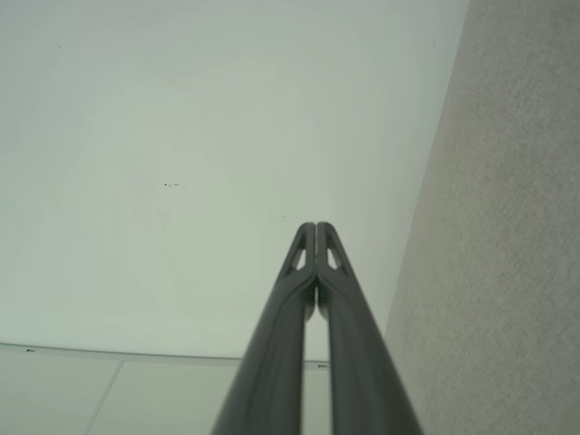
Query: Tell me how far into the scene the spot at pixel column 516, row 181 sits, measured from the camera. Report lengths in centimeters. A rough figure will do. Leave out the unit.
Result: 18
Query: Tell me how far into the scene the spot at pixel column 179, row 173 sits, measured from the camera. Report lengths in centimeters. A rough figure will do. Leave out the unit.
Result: 68
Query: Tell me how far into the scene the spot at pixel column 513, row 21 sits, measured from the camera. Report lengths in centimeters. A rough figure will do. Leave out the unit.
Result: 19
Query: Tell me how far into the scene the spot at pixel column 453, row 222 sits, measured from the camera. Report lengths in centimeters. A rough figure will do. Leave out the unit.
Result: 28
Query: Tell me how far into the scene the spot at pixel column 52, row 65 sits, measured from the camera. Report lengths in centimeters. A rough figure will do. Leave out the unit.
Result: 56
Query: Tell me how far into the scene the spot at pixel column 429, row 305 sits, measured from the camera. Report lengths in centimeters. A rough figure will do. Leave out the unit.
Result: 34
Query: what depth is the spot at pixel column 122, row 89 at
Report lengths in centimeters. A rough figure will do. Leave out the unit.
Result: 57
